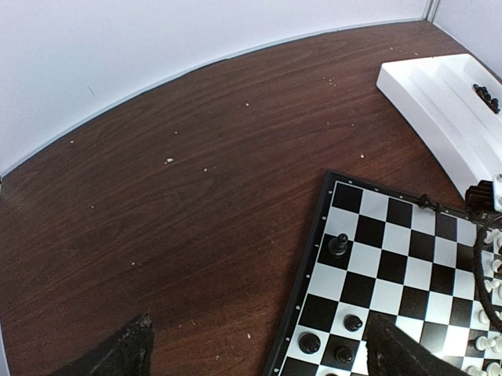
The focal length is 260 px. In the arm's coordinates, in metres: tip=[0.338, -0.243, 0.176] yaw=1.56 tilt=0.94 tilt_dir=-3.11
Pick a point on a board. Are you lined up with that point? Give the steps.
Board: pixel (403, 270)
Spot straight below the gripper: (271, 332)
Offset right in the image ≈ 0.136 m
Offset up in the image ≈ 0.049 m
Image right, in the arm's axes = (cos(yaw), sin(yaw)) = (cos(1.56), sin(1.56)) = (0.011, 1.000)
Image up, in the arm's axes = (-sin(yaw), cos(yaw)) = (-1.000, 0.011)
Move = offset right × image right + offset up × image up = 0.136 × (0.011, 1.000) + 0.049 × (-1.000, 0.011) = (-0.048, 0.137) m
Target = tip + move = (0.338, -0.243) + (-0.048, 0.137) = (0.290, -0.106) m
Distance to move = √((-0.048)² + 0.137²) = 0.145 m
Lined up (within 0.02 m)? 0.145 ≥ 0.02, so no
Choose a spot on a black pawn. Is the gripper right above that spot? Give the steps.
Black pawn: pixel (309, 342)
Spot straight below the gripper: (271, 332)
Offset right in the image ≈ 0.034 m
Offset up in the image ≈ -0.012 m
Image right, in the arm's axes = (cos(yaw), sin(yaw)) = (cos(1.56), sin(1.56)) = (0.011, 1.000)
Image up, in the arm's axes = (-sin(yaw), cos(yaw)) = (-1.000, 0.011)
Move = offset right × image right + offset up × image up = 0.034 × (0.011, 1.000) + (-0.012) × (-1.000, 0.011) = (0.012, 0.034) m
Target = tip + move = (0.338, -0.243) + (0.012, 0.034) = (0.350, -0.209) m
Distance to move = √(0.012² + 0.034²) = 0.036 m
Lined up (within 0.02 m)? 0.036 ≥ 0.02, so no
